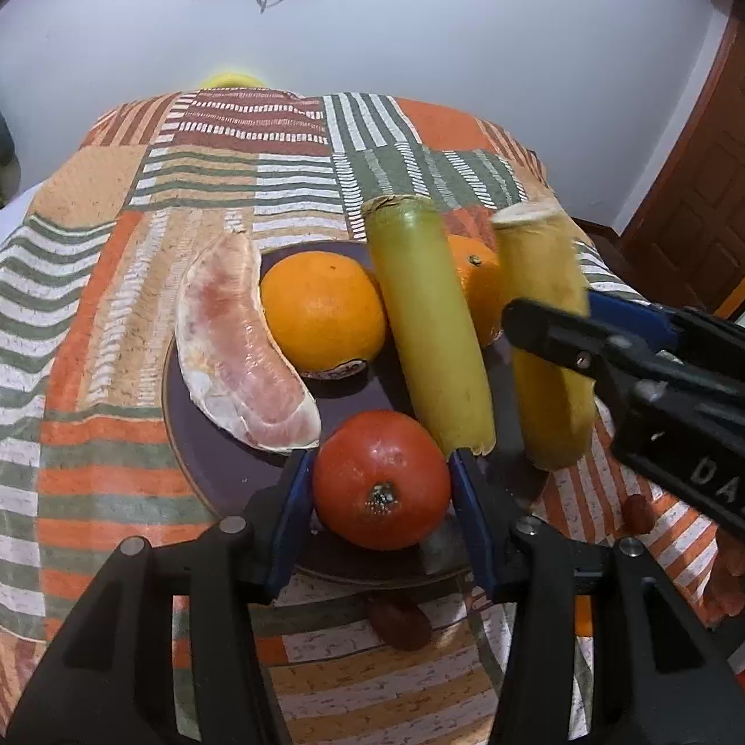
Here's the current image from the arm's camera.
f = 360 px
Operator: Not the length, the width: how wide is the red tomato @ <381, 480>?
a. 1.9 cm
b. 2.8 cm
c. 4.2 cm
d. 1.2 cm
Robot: c.
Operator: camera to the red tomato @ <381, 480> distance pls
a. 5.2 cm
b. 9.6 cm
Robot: b.
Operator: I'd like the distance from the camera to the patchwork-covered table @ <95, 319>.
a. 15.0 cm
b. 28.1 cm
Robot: a.
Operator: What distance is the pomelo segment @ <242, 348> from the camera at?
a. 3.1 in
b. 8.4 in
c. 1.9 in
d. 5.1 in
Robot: d.
